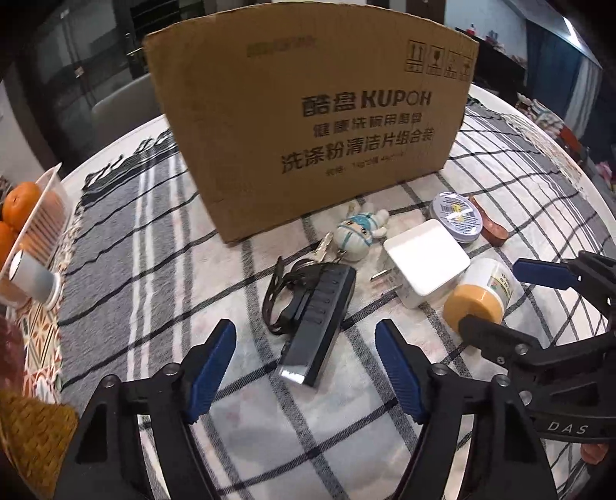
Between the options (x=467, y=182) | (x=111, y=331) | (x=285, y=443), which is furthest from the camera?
(x=467, y=182)

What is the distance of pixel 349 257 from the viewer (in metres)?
0.152

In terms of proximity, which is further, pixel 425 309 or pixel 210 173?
pixel 425 309

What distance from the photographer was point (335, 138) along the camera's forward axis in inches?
5.20

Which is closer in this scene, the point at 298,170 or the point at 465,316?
the point at 465,316

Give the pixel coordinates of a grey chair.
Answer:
(115, 112)

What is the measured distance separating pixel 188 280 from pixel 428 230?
6.96 inches

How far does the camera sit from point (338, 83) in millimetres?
100

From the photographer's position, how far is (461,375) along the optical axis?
0.115 m

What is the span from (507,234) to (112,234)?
397 millimetres

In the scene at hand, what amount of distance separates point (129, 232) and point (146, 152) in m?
0.181

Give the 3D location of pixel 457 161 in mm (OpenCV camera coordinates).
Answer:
(187, -123, 227)

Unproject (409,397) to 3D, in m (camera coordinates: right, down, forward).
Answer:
(0.037, 0.048, 0.067)

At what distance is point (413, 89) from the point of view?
115 mm

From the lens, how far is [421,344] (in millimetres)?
130

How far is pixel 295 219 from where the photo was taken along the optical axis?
0.185 metres

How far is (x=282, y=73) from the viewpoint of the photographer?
8.6 cm

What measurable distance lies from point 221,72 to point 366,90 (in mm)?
82
